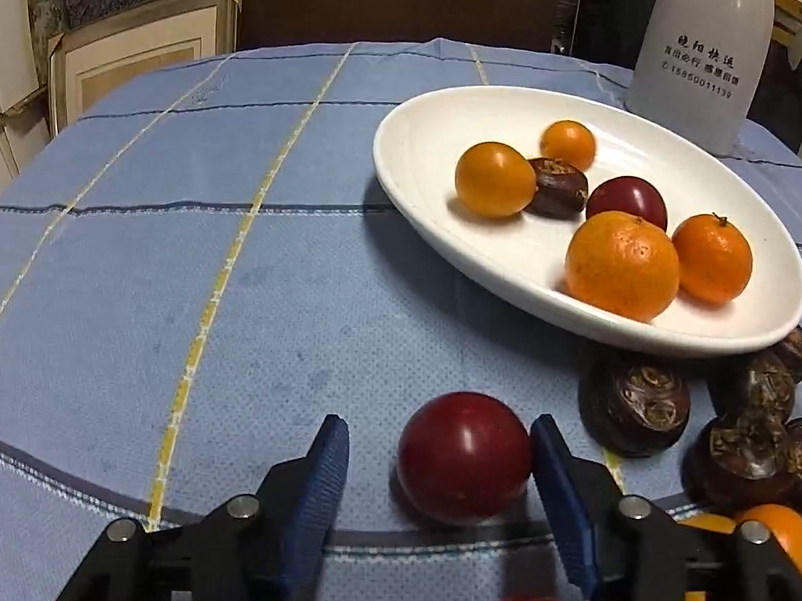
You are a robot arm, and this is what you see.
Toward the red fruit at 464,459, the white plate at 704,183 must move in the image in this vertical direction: down.
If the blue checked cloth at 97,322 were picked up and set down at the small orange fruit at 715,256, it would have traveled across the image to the right.
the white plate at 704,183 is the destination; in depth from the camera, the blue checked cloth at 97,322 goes farther
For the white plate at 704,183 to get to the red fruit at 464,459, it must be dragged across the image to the left.
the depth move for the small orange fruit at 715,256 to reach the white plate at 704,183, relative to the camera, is farther
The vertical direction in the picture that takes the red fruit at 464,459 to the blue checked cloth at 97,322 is up.
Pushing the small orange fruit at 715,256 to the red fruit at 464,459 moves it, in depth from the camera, closer
